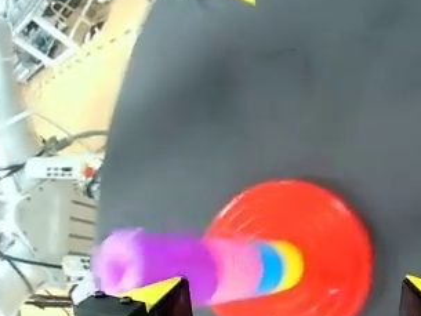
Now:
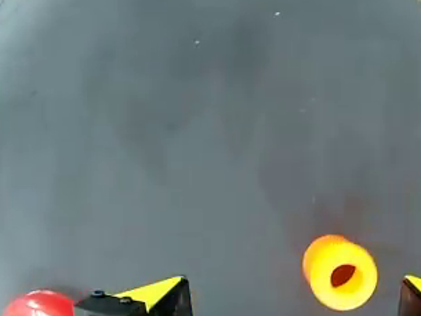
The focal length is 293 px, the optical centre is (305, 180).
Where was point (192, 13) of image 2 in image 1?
[420, 31]
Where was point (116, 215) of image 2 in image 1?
[379, 134]
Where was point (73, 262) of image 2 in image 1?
[331, 162]
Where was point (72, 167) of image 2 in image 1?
[339, 102]
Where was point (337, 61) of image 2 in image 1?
out of view
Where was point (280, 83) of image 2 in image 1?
out of view
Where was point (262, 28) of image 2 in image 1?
out of view
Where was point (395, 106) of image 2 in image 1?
out of view
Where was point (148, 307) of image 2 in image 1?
on the gripper
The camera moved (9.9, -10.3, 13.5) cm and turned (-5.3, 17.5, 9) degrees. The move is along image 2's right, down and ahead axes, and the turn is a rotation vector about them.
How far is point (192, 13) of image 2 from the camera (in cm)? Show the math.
Match in image 1: (420, 31)
Lens distortion: too large to triangulate
Depth by eye ≈ 18.2 cm
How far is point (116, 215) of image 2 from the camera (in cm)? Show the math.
Match in image 1: (379, 134)
Lens distortion: too large to triangulate
Depth by eye ≈ 16.2 cm
